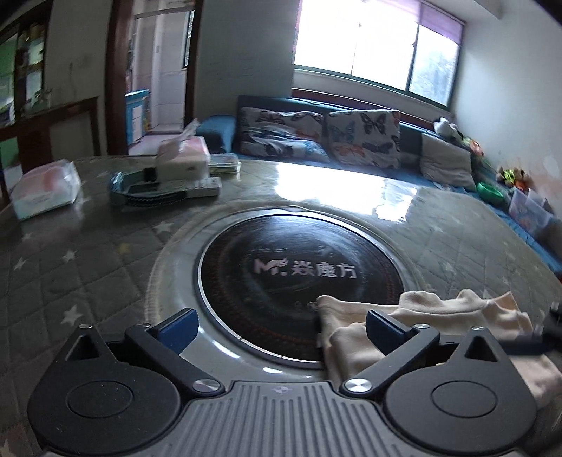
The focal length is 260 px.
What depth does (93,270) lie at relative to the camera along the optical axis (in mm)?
230

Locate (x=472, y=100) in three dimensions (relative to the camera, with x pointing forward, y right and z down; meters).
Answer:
(2.070, 2.182, -1.709)

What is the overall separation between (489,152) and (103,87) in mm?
3778

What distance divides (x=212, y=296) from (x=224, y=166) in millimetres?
310

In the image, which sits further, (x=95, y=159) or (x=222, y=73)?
(x=222, y=73)

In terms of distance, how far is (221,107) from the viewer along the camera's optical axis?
1834mm

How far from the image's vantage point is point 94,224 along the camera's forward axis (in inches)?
11.62

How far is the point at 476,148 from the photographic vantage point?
6.592 ft

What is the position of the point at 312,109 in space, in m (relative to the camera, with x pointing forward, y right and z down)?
(1.796, 0.220, -1.058)

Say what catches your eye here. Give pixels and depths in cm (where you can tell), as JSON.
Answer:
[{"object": "cream garment", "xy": [439, 316], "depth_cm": 21.6}, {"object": "wrapped tissue pack", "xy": [44, 190]}, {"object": "round quilted counter", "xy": [105, 267], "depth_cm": 23.7}, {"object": "tissue box", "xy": [183, 158], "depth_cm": 38.2}, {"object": "dark round hob plate", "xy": [281, 260], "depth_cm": 29.6}]

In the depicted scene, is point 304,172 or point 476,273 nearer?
point 476,273

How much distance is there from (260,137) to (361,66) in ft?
5.688

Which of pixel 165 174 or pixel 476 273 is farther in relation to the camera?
pixel 165 174

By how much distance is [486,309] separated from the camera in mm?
225

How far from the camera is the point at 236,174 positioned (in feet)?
1.560

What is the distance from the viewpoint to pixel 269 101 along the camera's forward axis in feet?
5.762

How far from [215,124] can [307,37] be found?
175.0cm

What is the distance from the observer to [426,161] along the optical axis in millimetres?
1948
